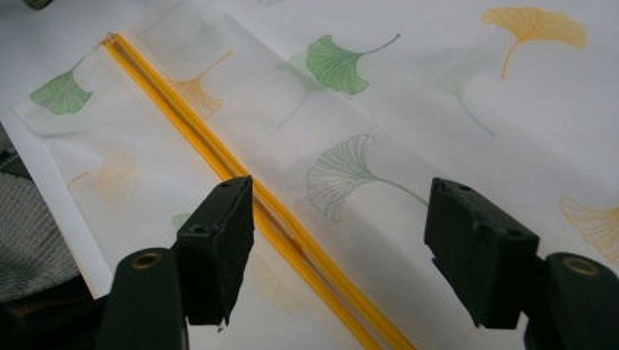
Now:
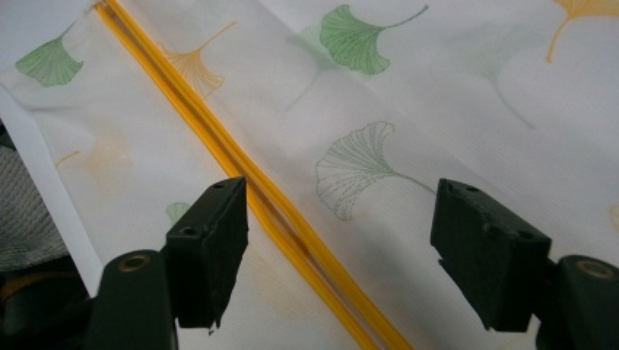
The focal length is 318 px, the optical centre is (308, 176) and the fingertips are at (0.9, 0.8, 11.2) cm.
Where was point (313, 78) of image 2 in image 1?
[301, 98]
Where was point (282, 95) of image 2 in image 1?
[275, 115]
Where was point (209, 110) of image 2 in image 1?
[209, 129]
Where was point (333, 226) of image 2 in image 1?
[324, 228]
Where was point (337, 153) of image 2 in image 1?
[325, 163]
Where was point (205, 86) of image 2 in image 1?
[205, 109]
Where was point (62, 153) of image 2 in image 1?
[73, 174]
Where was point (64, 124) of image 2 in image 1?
[75, 148]
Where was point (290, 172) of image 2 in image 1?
[284, 181]
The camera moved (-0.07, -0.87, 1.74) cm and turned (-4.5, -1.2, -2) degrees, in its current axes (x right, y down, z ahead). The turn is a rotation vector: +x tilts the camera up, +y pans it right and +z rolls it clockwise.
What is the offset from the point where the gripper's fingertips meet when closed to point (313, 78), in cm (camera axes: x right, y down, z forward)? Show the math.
Same point in image 1: (301, 98)
Lens distortion: small
Corrected for the turn = (301, 98) rotated by (4.5, 1.2, 2) degrees = (311, 71)
Parallax in y = 71 − 78 = -7 px, too small to triangulate
Estimated depth ≈ 16.7 cm
Right of the camera = (x − centre x) × depth ÷ focal length = (313 − 308) × 16.7 ÷ 318 = 0.3 cm
Down from the camera = (y − centre y) × depth ÷ focal length = (78 − 176) × 16.7 ÷ 318 = -5.1 cm
Offset = (right, down, depth) − fingertips = (0.3, -5.1, 16.7) − (0.9, 0.8, 11.2) = (-0.6, -5.9, 5.5) cm
Would closing now pinch that exact spot? no
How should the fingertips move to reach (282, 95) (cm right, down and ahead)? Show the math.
Same point in image 1: (275, 115)
Lens distortion: small
Corrected for the turn = (275, 115) rotated by (4.5, 1.2, 2) degrees = (284, 88)
Parallax in y = 88 − 95 = -7 px, too small to triangulate
Estimated depth ≈ 16.6 cm
Right of the camera = (x − centre x) × depth ÷ focal length = (282 − 308) × 16.6 ÷ 318 = -1.4 cm
Down from the camera = (y − centre y) × depth ÷ focal length = (95 − 176) × 16.6 ÷ 318 = -4.2 cm
Offset = (right, down, depth) − fingertips = (-1.4, -4.2, 16.6) − (0.9, 0.8, 11.2) = (-2.3, -5.0, 5.4) cm
Would closing now pinch that exact spot? no
